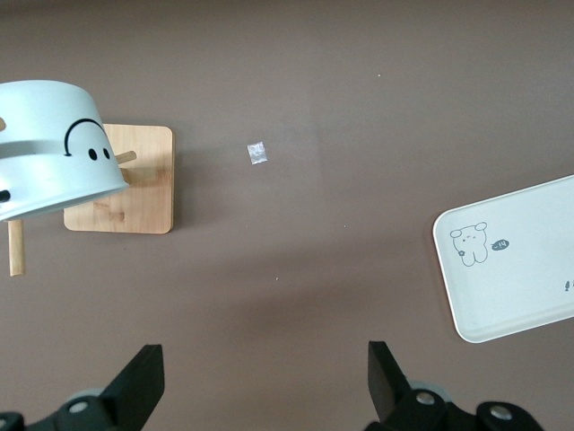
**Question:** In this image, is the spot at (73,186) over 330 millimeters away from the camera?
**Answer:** No

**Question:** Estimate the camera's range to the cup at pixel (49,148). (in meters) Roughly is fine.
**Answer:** 0.24 meters

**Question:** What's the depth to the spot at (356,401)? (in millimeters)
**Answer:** 561 millimeters

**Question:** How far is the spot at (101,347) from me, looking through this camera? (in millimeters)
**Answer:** 547 millimeters

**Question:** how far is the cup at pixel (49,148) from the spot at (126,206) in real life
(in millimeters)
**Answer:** 291 millimeters

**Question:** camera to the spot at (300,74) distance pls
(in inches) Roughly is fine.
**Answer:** 21 inches

